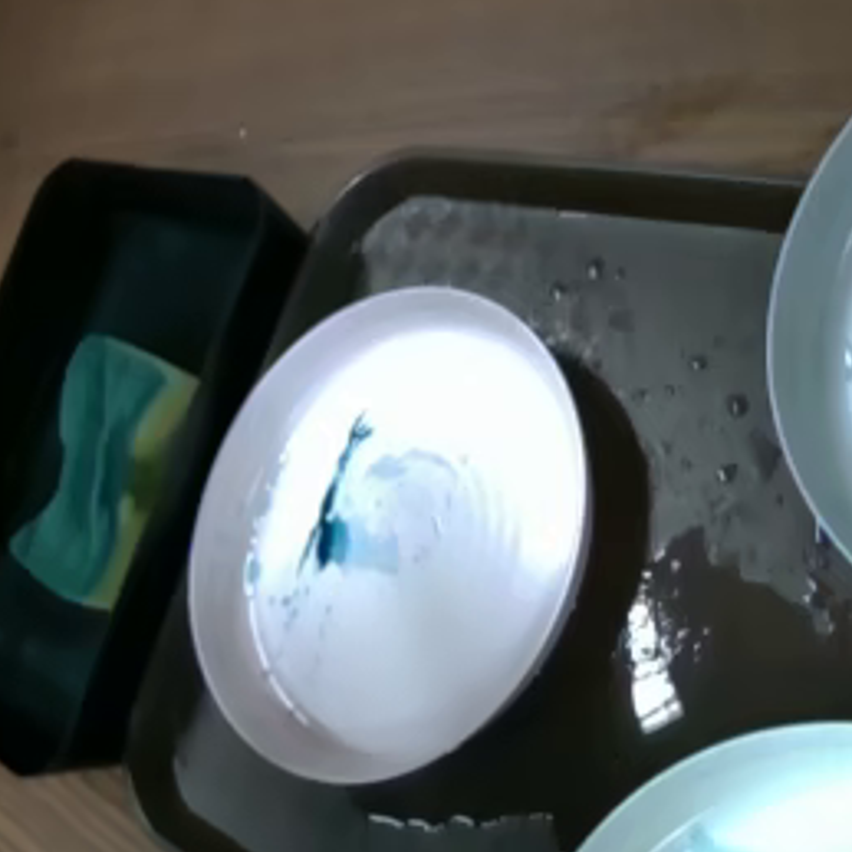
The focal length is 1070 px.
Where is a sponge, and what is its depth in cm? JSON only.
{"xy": [129, 393], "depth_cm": 46.4}
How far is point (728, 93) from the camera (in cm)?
37.8
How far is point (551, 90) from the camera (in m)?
0.423
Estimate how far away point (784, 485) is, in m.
0.329
